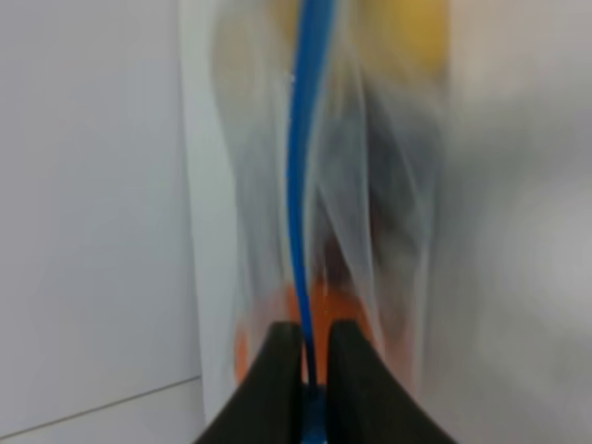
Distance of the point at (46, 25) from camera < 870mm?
yep
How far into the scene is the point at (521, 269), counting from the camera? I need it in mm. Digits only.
189
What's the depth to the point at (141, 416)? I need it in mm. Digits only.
464
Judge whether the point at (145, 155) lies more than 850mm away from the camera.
nope
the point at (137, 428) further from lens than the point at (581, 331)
yep
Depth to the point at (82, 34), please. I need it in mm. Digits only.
389
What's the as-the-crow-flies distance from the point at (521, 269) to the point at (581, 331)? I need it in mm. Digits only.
26
